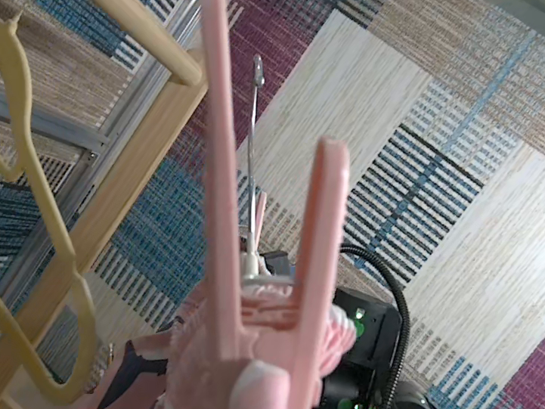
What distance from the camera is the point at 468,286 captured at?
75.1 cm

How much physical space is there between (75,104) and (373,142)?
0.472 m

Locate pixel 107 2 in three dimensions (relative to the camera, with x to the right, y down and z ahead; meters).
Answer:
(-0.132, -0.149, 0.414)

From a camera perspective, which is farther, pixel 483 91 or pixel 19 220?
pixel 19 220

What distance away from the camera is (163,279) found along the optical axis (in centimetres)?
83.2

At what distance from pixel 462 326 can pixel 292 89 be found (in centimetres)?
43.1

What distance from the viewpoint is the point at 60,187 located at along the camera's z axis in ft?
2.850

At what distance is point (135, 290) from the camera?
837mm

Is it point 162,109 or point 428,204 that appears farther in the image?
point 428,204

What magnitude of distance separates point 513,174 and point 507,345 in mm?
235

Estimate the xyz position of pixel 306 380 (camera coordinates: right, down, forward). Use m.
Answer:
(0.007, 0.036, 0.109)

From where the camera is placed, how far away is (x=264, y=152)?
829mm

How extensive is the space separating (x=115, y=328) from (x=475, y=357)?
0.574m

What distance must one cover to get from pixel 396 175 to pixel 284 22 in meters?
0.293

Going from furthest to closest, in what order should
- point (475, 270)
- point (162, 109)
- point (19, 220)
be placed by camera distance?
point (19, 220), point (475, 270), point (162, 109)

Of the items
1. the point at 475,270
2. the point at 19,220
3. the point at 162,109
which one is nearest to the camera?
the point at 162,109

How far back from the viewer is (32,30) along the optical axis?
2.240 ft

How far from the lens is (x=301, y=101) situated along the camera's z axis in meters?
0.823

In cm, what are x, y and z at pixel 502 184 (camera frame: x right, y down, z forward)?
(33.4, -2.5, 75.1)

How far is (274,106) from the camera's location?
83.2 cm

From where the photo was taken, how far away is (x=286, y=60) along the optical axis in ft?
2.739

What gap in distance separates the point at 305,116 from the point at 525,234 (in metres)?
0.369
